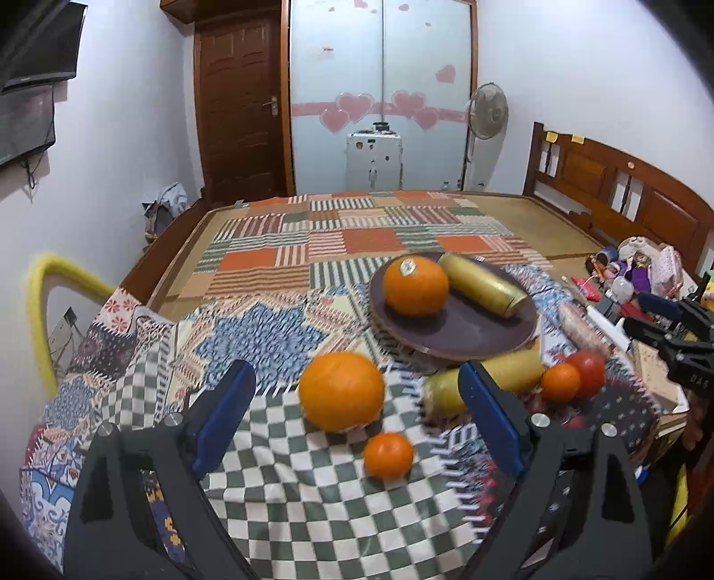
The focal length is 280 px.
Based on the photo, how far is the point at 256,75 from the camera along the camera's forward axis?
5.956 feet

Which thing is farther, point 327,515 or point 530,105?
point 530,105

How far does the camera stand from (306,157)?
1900 mm

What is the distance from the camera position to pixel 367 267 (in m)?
0.736

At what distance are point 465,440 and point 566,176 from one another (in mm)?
1625

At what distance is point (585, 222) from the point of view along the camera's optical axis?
1.053 meters

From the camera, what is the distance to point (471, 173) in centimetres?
193.9

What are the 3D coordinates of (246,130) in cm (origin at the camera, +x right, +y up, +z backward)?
(-104.4, 147.0, -211.9)

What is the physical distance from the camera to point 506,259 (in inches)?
31.03

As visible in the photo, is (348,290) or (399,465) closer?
(399,465)

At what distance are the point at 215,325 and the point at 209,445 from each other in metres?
0.254

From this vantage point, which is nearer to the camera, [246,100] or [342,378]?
[342,378]

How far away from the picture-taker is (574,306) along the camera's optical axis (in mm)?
298

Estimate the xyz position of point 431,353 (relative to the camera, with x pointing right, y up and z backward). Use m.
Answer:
(0.062, -0.056, -0.223)

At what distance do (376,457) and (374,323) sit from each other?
0.159m

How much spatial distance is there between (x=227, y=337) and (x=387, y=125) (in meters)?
1.828

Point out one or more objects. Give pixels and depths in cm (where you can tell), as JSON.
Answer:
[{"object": "yellow corn cob", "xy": [484, 283], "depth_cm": 28.3}, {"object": "yellow foam tube", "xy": [40, 312]}, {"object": "patchwork bed", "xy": [357, 232], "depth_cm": 91.4}, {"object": "dark round plate", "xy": [482, 330], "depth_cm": 26.0}, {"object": "red tomato", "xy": [589, 373]}]

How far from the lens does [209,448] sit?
0.203ft
